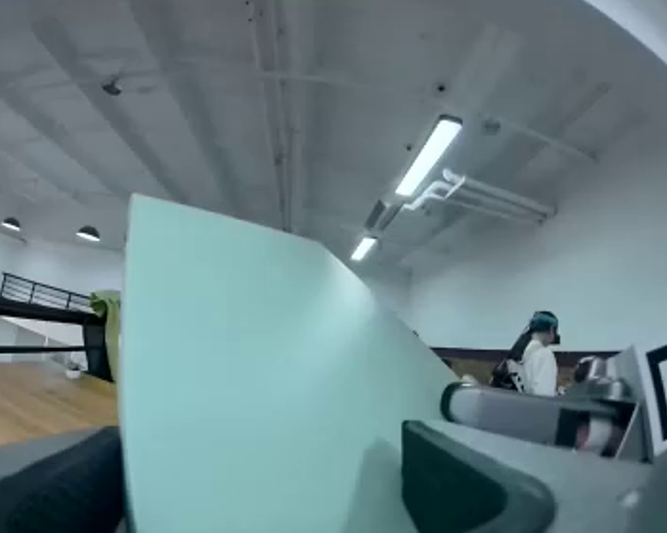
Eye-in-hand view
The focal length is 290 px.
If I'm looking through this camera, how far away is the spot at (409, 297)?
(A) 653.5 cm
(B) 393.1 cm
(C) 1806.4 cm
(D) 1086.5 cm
(A) 653.5 cm

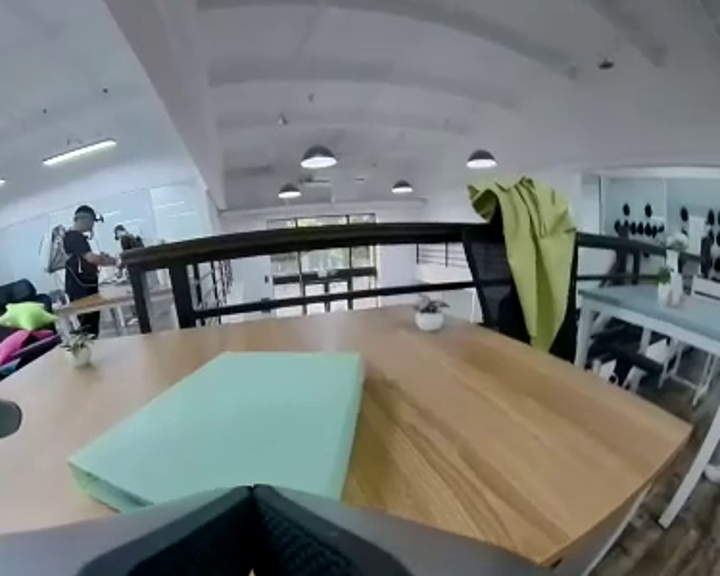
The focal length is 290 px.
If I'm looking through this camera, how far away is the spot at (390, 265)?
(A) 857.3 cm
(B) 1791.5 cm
(A) 857.3 cm

